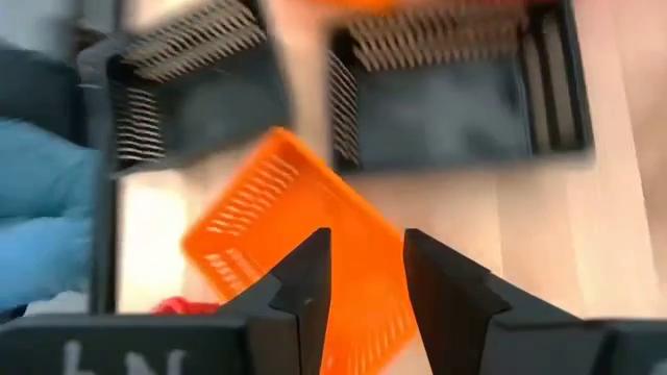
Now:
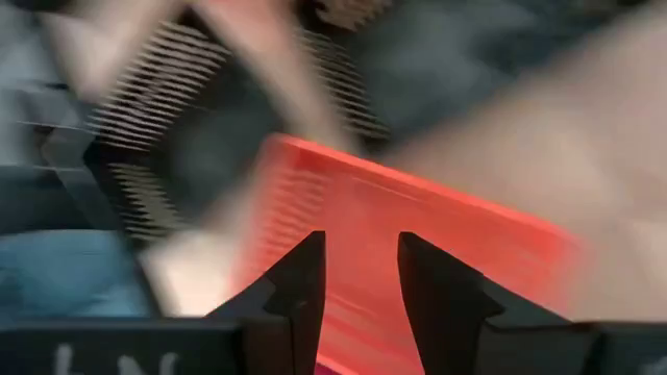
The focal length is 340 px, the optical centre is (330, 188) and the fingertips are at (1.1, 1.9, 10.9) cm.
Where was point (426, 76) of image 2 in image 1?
[416, 133]
